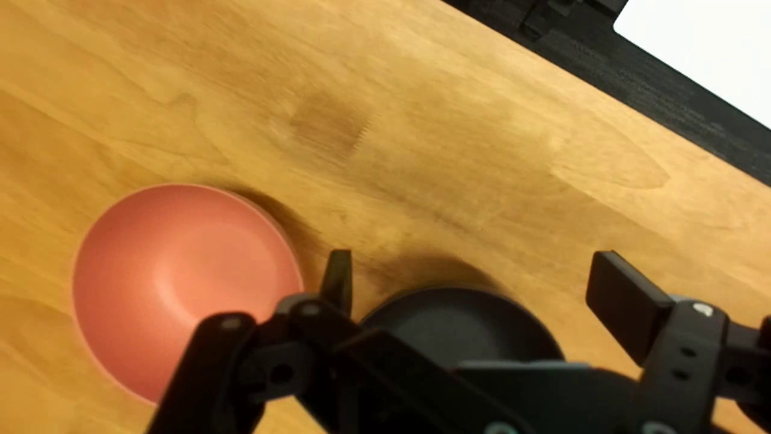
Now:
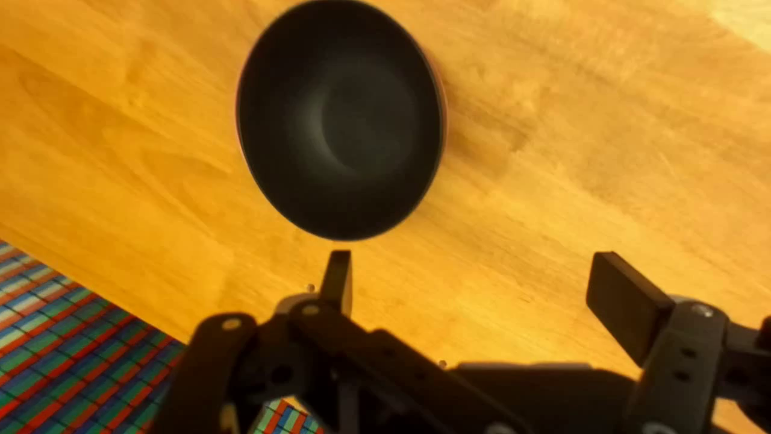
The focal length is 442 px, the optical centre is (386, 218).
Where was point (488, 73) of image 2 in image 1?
[349, 219]
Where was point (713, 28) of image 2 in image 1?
[555, 183]
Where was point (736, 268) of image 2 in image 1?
hidden
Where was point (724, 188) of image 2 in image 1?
[584, 331]
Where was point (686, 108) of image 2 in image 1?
[540, 255]
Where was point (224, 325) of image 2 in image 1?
on the gripper
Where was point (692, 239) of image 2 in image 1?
hidden
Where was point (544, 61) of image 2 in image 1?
[403, 209]
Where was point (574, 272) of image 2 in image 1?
hidden
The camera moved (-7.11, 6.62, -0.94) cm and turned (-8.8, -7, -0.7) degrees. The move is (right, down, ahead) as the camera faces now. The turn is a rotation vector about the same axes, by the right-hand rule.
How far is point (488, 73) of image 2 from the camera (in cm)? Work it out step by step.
Same point in image 1: (349, 219)
Lens distortion: small
Without the rotation = (349, 219) rotated by (8.8, 7, 0.7) degrees = (403, 150)
Disparity in x = 403 - 488 = -85 px
Pixels from centre = 403 - 386 = 17 px
Depth = (focal length * move right - pixels from centre * move ahead) / disparity = (442 * (-7.11) - 17 * (-0.94)) / (-85) = (-3142.62 - (-15.98)) / (-85) = -3126.64 / (-85) = 36.8 cm
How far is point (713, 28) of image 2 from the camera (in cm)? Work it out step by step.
Same point in image 1: (555, 183)
Lens distortion: small
Without the rotation = (555, 183) rotated by (8.8, 7, 0.7) degrees = (627, 112)
Disparity in x = 627 - 713 = -86 px
Pixels from centre = 627 - 386 = 241 px
Depth = (focal length * move right - pixels from centre * move ahead) / disparity = (442 * (-7.11) - 241 * (-0.94)) / (-86) = (-3142.62 - (-226.54)) / (-86) = -2916.08 / (-86) = 33.9 cm
